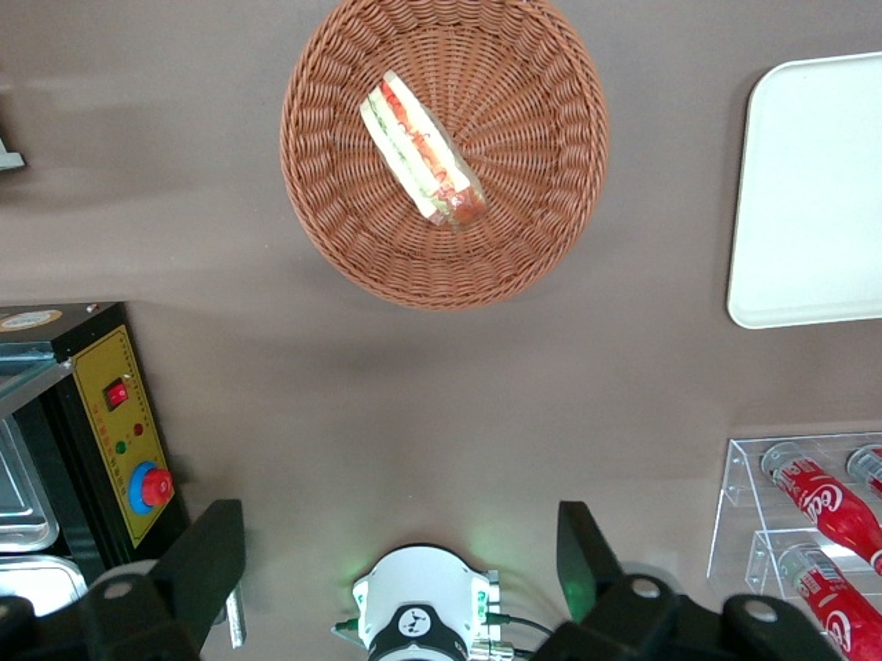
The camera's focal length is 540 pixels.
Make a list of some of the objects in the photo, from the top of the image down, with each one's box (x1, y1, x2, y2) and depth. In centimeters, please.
brown wicker basket: [281, 0, 608, 310], 49.4 cm
white rectangular tray: [728, 52, 882, 328], 56.2 cm
wrapped sandwich: [360, 70, 486, 226], 43.9 cm
black toaster oven: [0, 303, 189, 614], 53.0 cm
clear acrylic bottle rack: [707, 432, 882, 621], 70.2 cm
red soda bottle: [761, 442, 882, 574], 54.5 cm
red soda bottle: [779, 544, 882, 661], 51.6 cm

